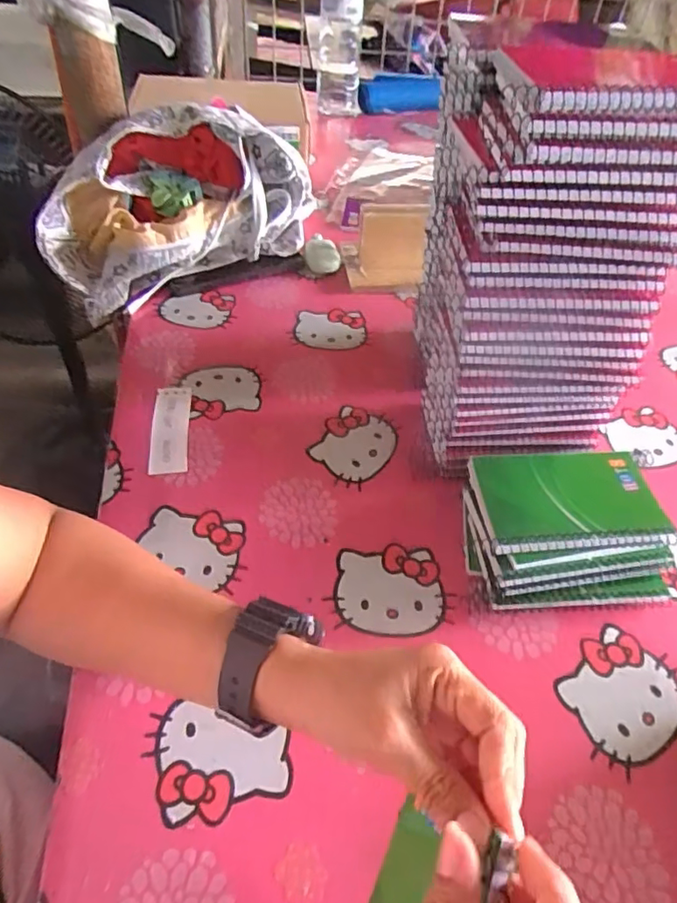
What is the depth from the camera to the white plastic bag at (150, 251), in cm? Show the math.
Edges: (37, 248), (300, 154)
Physical size parallel to the image plane ≈ 32.3 cm
Size in the image = √((300 - 37)² + (248 - 154)²) = 279 px
Focal length ≈ 570 px
Distance = focal length × physical size / size in the image = 570 × 32.3 / 279 = 66.0 cm
